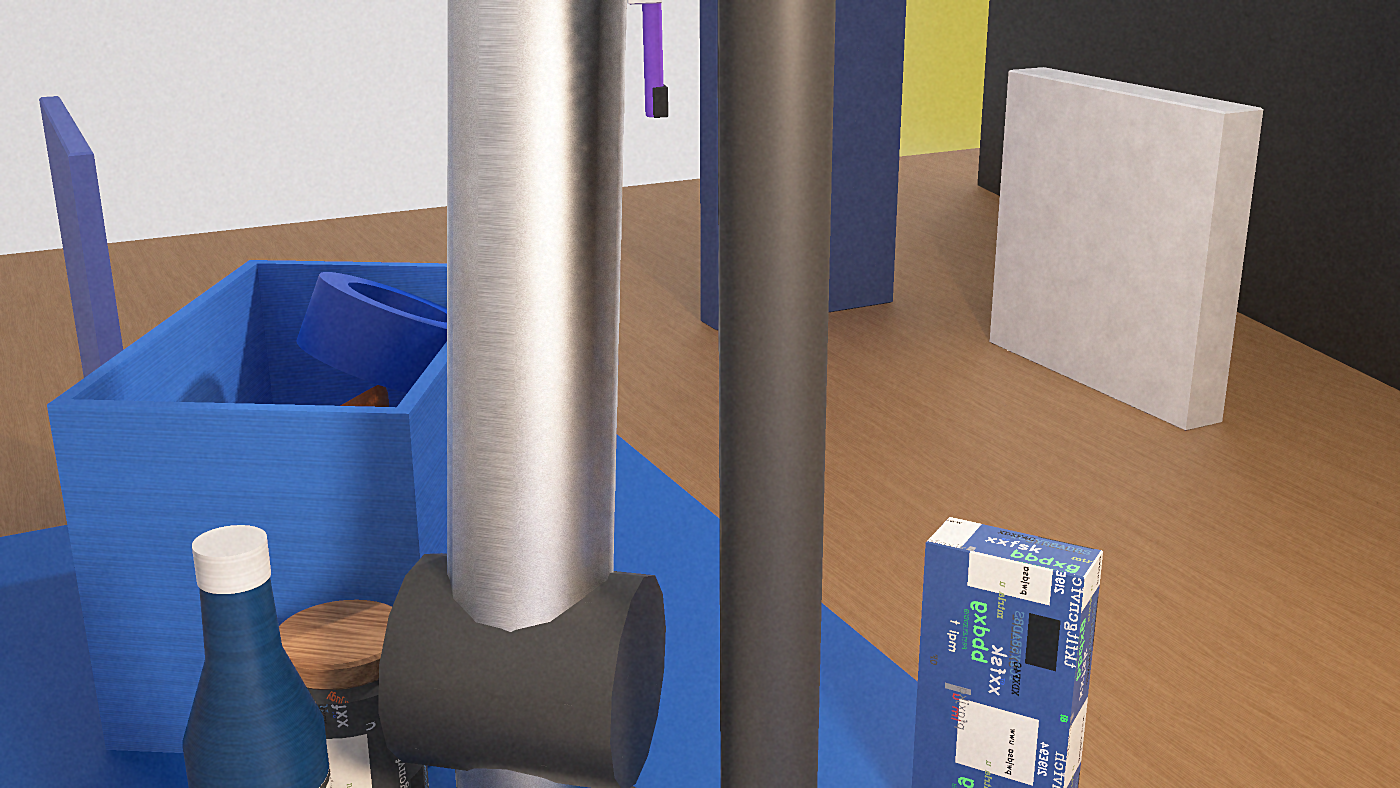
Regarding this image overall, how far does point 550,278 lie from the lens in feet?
2.04

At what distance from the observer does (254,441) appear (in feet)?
2.57

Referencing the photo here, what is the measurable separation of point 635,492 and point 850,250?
300.3 cm

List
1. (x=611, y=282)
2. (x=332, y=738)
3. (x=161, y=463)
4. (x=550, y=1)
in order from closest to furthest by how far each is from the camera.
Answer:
(x=550, y=1)
(x=611, y=282)
(x=332, y=738)
(x=161, y=463)

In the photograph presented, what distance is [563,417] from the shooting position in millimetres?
638

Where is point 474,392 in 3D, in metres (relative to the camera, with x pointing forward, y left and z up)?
(0.638, 0.099, 0.001)

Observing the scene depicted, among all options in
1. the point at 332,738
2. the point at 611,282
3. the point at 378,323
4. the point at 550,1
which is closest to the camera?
the point at 550,1

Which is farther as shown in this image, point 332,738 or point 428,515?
point 428,515

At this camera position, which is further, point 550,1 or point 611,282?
point 611,282

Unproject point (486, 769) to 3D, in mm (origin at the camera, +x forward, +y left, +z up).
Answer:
(676, 100, -175)

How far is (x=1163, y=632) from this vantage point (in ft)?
8.05

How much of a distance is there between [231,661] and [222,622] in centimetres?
1.8

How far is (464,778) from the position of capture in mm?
690

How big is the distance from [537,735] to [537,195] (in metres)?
0.24

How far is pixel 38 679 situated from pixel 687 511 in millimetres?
488

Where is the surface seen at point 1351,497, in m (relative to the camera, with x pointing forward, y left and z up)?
(2.964, -1.333, -0.212)

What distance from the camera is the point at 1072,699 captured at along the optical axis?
0.73 meters

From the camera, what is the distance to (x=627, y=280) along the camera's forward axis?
449.1 centimetres

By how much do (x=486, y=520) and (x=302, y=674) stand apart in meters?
0.16

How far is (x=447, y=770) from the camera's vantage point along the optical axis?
842 mm

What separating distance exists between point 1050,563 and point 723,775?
22.0 centimetres

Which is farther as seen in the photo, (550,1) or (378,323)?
(378,323)

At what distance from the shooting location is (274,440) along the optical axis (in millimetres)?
783
